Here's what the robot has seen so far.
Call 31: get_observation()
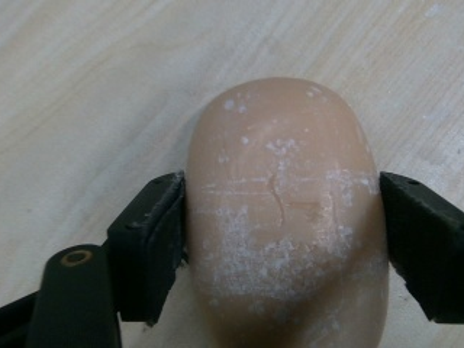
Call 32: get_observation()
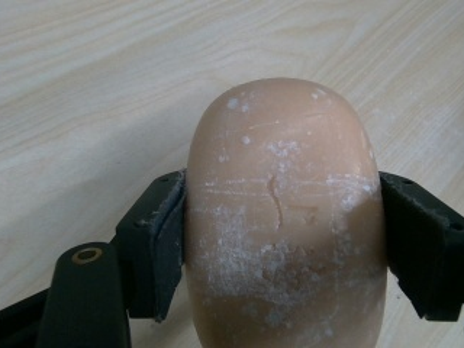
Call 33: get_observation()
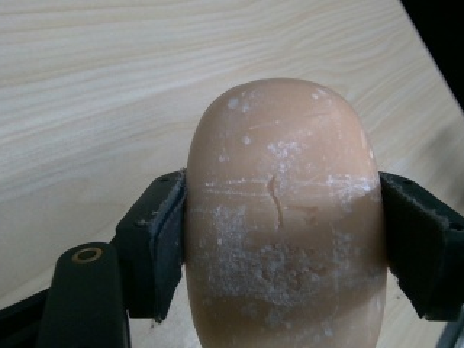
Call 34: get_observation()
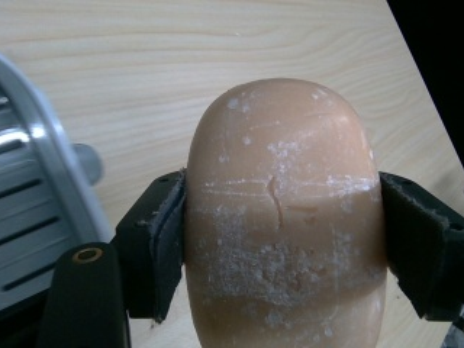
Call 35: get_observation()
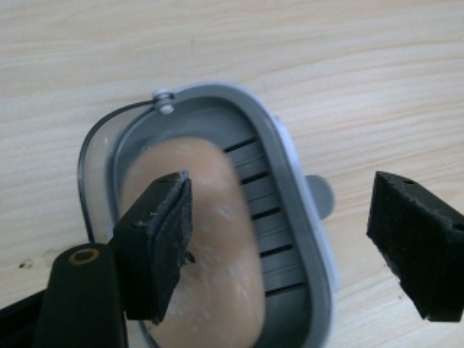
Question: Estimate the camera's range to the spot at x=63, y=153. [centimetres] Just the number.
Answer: 18.0

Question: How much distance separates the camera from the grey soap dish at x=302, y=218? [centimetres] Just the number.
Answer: 12.5

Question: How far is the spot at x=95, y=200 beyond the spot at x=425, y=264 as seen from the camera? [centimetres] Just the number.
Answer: 10.7

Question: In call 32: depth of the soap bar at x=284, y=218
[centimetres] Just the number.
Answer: 7.5

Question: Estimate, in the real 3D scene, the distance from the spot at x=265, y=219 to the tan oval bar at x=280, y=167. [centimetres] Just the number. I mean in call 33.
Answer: 1.3

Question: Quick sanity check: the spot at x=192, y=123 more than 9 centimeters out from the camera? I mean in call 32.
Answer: yes

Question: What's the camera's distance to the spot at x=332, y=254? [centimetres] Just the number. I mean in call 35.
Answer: 18.4

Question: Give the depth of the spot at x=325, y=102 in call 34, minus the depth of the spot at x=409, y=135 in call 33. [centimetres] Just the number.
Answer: -26.0

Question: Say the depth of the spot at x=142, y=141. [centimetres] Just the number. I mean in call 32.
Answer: 16.1

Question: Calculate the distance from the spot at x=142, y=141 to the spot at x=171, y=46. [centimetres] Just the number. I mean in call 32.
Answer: 5.9

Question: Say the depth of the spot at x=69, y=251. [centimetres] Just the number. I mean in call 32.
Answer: 6.9

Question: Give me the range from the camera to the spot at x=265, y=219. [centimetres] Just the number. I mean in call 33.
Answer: 7.6

